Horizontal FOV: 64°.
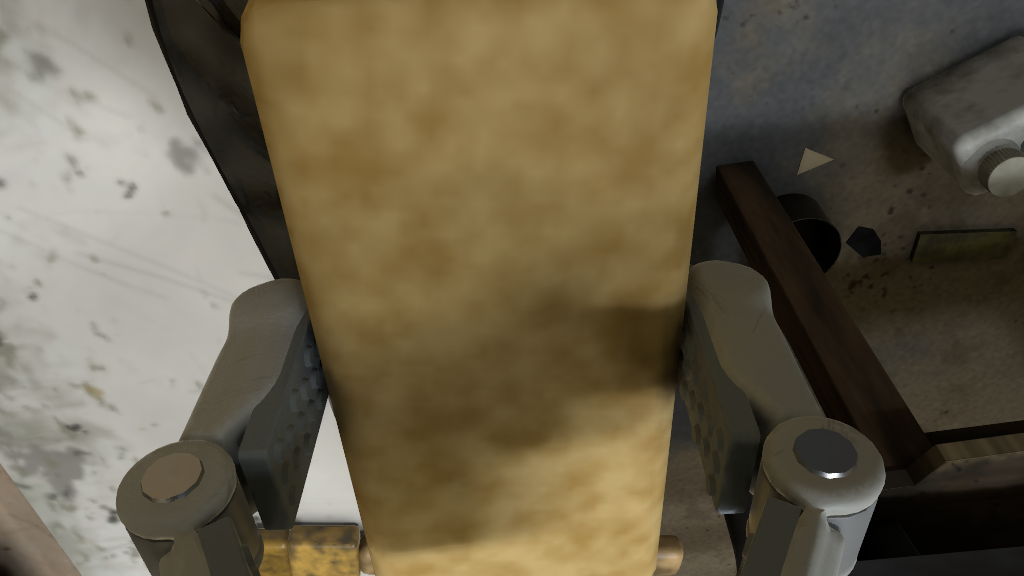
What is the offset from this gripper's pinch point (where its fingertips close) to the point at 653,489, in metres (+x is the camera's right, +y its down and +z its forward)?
(0.024, 0.024, 0.009)

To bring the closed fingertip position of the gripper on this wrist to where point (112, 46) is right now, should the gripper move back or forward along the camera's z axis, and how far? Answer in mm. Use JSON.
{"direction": "forward", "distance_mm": 82}

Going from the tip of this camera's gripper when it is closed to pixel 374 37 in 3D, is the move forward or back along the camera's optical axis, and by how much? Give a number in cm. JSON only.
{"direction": "back", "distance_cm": 3.9}

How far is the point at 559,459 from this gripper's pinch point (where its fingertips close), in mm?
20

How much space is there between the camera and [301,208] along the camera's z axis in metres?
0.091

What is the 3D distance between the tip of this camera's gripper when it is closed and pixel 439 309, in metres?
0.020

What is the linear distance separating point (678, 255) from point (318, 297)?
0.045m

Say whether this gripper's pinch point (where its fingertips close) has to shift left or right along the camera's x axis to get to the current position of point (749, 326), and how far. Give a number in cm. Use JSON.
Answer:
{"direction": "right", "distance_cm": 3.3}

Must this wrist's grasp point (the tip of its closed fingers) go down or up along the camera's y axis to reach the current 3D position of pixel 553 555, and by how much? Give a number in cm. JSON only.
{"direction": "down", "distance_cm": 3.7}

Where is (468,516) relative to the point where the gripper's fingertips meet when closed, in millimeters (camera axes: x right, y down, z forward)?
(-5, 28, 7)

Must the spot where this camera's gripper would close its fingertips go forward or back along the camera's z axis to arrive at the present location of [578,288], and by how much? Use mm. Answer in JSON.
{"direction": "back", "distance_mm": 18}

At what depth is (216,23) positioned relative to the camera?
4.62 inches

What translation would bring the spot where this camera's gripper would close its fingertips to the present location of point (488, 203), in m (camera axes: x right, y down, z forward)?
(-0.001, -0.017, -0.027)

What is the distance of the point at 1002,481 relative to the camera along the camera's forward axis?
18.68 inches

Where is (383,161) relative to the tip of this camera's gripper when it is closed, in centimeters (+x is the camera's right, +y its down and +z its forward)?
(-1.2, -2.1, -3.1)

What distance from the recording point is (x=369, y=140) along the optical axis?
87 millimetres

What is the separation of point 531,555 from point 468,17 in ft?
0.295

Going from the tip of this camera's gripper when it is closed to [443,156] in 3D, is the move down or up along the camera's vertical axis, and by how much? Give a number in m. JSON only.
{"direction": "up", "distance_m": 0.022}

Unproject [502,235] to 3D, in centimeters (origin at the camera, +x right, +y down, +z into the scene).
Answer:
(-0.1, -0.6, 9.6)

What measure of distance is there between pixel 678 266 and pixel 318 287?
44 millimetres
